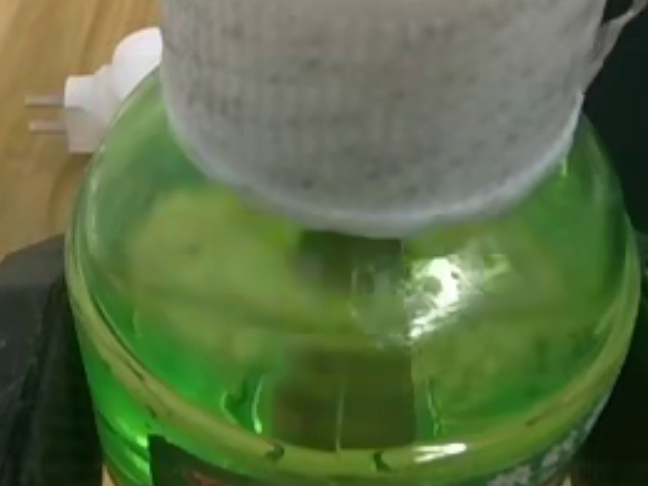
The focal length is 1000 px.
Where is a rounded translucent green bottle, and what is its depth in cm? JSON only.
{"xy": [380, 467], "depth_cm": 6.2}
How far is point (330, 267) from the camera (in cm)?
6.0
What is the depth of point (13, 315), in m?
0.074
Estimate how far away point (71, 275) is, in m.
0.074
